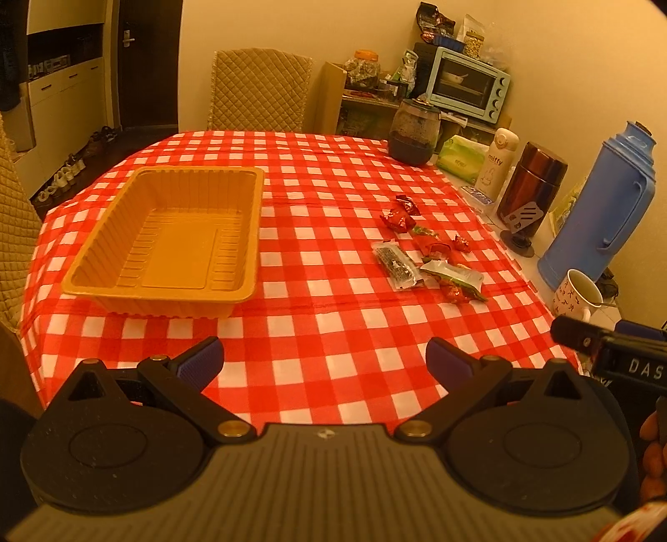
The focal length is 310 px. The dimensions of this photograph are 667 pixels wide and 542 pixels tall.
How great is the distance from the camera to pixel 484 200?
0.624m

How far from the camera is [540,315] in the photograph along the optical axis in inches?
16.04

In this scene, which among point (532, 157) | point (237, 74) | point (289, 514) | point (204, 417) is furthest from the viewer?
point (237, 74)

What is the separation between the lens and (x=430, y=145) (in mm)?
723

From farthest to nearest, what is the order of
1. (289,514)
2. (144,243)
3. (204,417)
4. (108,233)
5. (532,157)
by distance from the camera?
1. (532,157)
2. (144,243)
3. (108,233)
4. (204,417)
5. (289,514)

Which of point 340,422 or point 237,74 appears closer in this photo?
point 340,422

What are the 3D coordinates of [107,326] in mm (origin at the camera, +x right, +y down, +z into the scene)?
(-244, 71, 283)

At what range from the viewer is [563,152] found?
960mm

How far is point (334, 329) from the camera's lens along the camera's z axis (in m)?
0.341

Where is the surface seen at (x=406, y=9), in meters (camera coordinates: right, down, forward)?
(0.422, -1.307, 1.163)

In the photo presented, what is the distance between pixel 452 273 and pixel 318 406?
10.37 inches

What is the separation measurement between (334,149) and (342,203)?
0.277 meters

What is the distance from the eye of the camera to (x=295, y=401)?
271 mm

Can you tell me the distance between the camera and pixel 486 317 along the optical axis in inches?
15.42

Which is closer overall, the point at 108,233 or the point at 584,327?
the point at 584,327

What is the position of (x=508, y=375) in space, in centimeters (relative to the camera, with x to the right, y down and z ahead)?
(5.7, 3.5, 7.9)

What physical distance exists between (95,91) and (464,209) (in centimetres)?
320.3

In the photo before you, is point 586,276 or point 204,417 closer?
point 204,417

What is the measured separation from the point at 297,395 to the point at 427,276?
10.15 inches

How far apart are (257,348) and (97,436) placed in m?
0.267

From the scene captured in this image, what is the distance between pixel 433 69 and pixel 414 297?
1.248m

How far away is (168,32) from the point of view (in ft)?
6.826

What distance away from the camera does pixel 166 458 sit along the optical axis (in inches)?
1.81
